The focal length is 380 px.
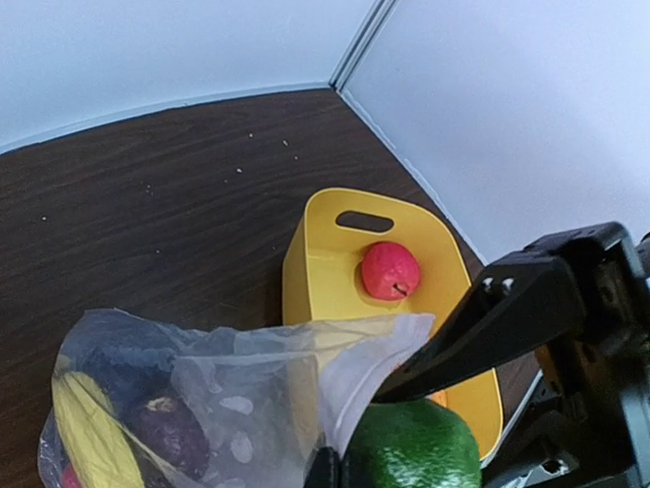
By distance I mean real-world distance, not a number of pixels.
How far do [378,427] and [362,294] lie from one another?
40.2 centimetres

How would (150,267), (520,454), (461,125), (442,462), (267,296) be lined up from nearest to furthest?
1. (442,462)
2. (520,454)
3. (150,267)
4. (267,296)
5. (461,125)

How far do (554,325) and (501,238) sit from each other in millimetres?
639

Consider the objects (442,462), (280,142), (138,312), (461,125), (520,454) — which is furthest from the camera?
(461,125)

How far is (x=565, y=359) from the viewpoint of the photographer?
0.128 meters

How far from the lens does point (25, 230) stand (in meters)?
0.357

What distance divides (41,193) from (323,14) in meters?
0.555

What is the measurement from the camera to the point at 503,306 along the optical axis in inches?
4.13

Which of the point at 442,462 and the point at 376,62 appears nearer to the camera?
the point at 442,462

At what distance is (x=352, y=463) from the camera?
0.258 feet

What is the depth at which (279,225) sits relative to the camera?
0.518 meters

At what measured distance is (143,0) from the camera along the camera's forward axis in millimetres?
397

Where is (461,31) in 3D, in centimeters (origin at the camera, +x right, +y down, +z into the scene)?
(24.6, -39.5, 60.0)

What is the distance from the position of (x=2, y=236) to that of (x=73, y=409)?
0.275 m

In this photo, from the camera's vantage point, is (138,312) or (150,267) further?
(150,267)

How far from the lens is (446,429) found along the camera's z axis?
10.8cm

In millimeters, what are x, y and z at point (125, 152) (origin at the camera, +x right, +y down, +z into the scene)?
(-279, -131, 477)

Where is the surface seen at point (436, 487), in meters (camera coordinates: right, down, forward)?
(0.033, 0.072, 0.094)

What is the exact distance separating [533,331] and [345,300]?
1.297 feet

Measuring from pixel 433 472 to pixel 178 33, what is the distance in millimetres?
593

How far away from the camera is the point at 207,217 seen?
1.561ft

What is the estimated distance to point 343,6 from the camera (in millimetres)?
634
